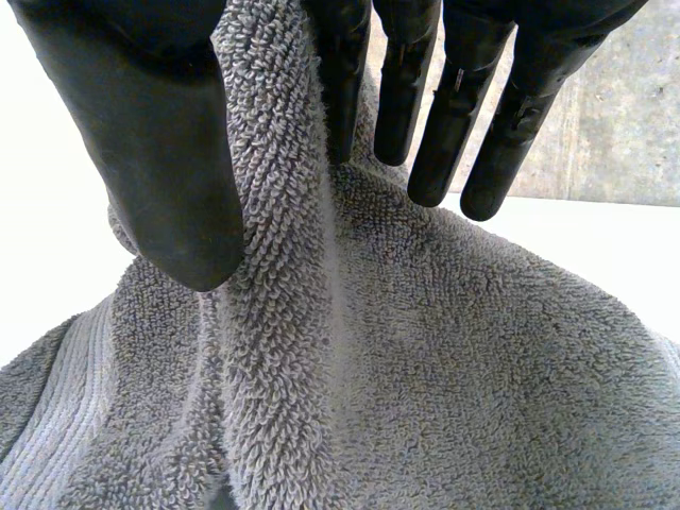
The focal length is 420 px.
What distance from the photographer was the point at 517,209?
593 mm

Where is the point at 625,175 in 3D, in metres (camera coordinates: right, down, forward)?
(0.409, -0.107, 0.586)

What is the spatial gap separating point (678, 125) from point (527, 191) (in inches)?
7.98

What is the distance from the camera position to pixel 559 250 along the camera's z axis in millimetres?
414

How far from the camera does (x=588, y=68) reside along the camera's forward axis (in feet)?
1.890

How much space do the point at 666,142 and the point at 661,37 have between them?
131 millimetres

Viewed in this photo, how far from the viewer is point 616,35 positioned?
1.795ft

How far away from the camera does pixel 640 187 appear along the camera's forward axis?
0.579 m

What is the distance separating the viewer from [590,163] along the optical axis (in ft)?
1.996

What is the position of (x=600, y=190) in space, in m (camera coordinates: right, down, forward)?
(0.388, -0.089, 0.610)

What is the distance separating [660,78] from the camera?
1.749 ft

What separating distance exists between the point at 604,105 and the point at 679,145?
4.14 inches

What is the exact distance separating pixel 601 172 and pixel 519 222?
0.192 m

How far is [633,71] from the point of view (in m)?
0.548

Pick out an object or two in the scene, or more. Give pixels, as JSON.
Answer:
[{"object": "flat woven band", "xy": [47, 436]}]
